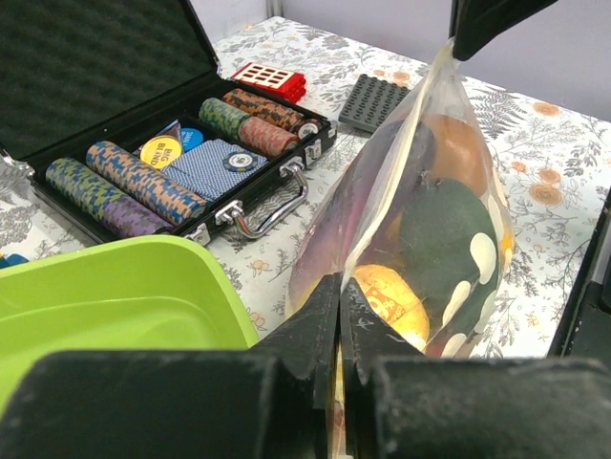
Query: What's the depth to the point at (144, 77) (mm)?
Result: 561 mm
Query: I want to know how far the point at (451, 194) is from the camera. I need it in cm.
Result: 22.7 cm
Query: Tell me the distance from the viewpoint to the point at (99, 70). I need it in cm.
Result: 52.6 cm
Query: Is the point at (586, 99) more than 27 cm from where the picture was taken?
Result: yes
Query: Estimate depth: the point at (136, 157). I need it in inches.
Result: 18.8 in
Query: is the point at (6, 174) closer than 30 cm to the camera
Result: no
